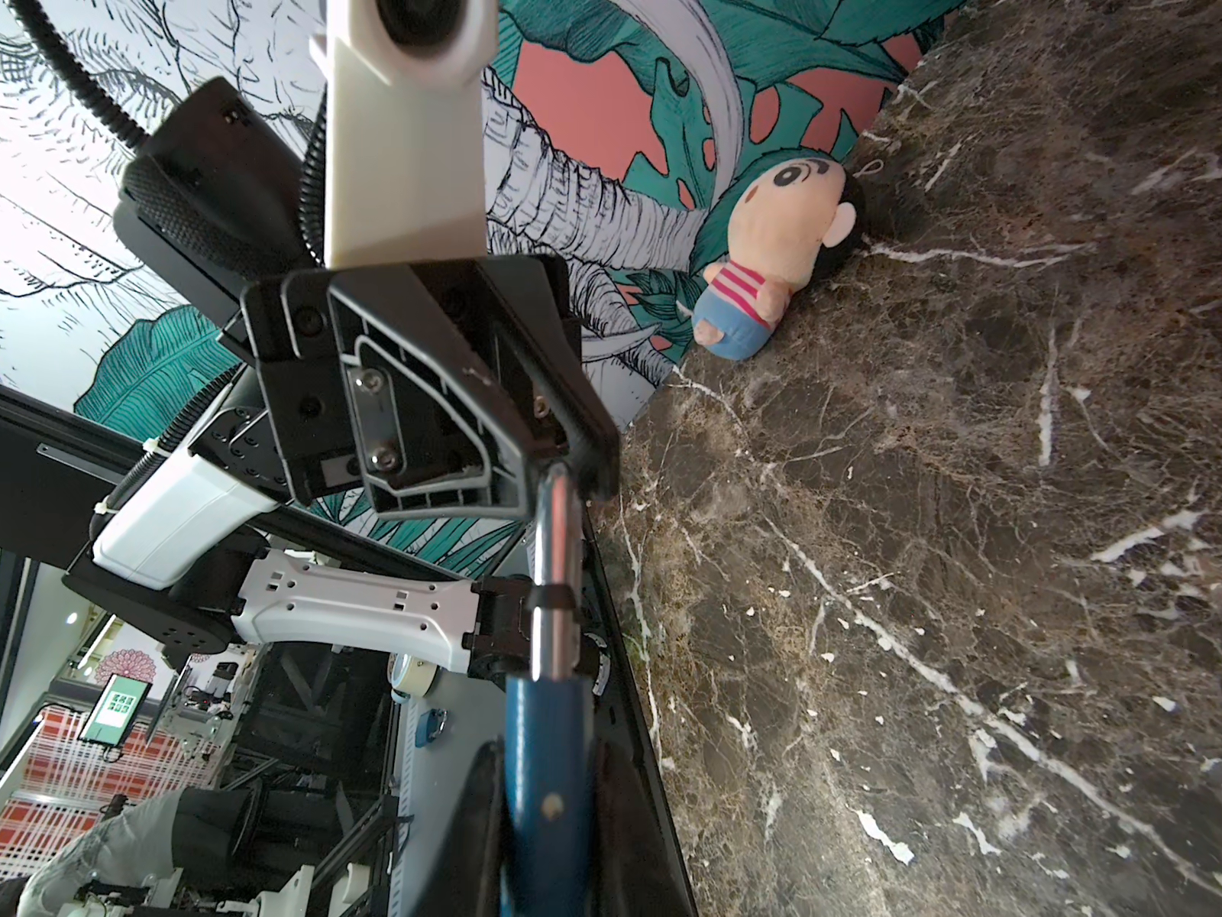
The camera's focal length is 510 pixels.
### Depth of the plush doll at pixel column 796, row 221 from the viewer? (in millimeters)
That's 432mm.

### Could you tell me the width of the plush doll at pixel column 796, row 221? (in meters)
It's about 0.09m across.

